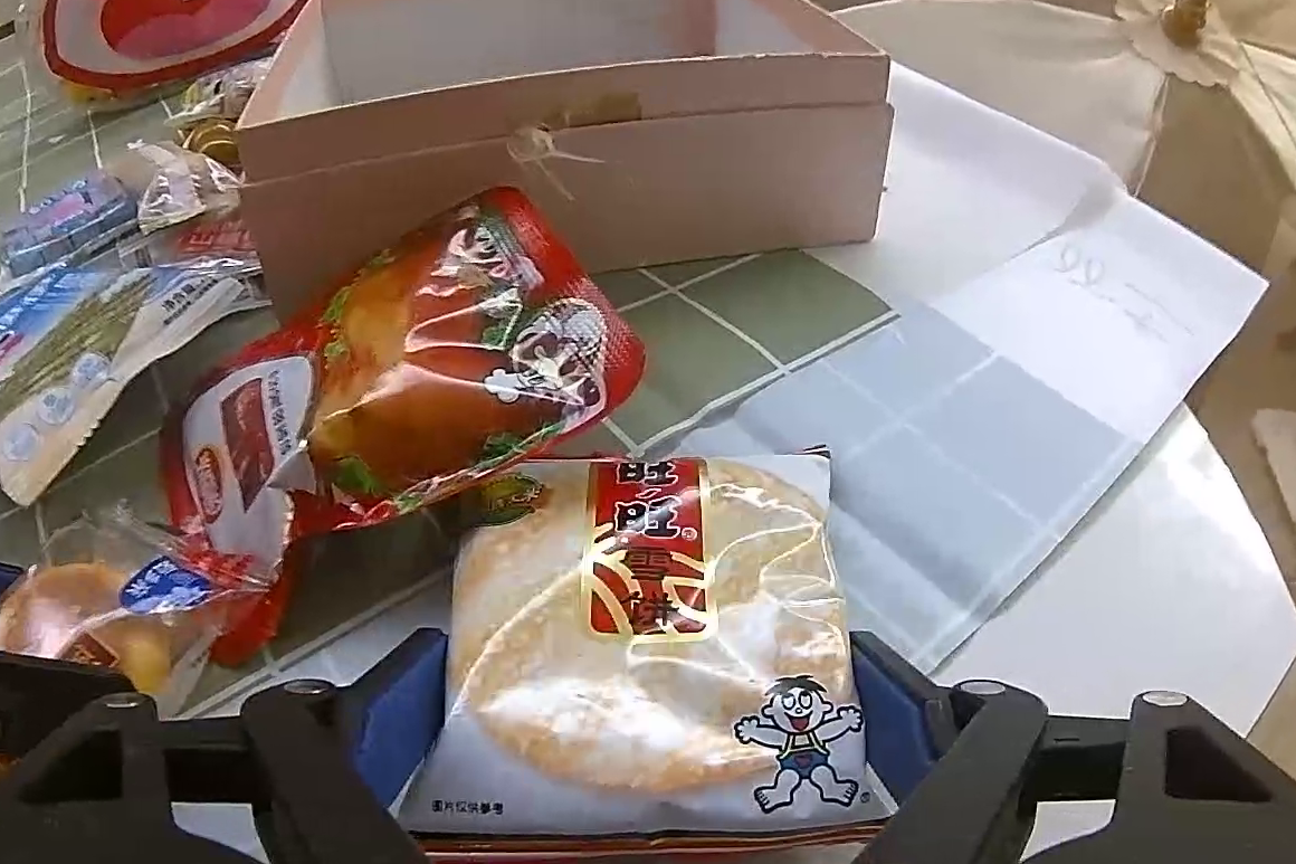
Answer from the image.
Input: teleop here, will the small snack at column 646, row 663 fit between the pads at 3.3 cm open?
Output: no
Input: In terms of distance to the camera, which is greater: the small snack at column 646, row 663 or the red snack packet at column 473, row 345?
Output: the red snack packet
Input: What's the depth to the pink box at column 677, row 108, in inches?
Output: about 8.9 in
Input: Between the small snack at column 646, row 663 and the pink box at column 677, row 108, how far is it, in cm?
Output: about 16.4 cm
